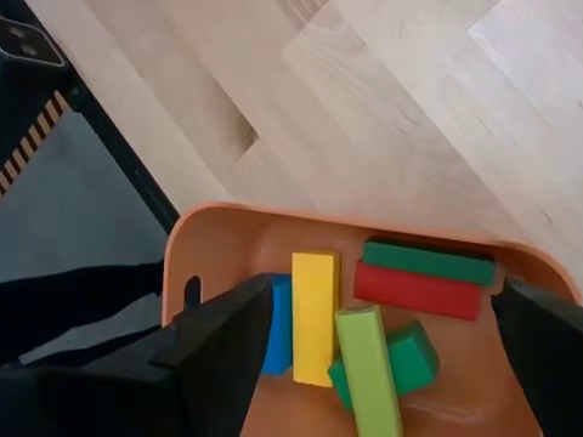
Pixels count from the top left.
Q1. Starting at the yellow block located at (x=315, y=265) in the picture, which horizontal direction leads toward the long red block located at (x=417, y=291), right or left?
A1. right

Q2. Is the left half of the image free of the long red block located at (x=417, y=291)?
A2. yes

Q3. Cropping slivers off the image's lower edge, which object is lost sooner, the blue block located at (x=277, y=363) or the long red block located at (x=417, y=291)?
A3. the blue block

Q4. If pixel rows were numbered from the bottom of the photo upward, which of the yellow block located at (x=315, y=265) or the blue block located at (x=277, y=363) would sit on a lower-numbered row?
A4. the blue block

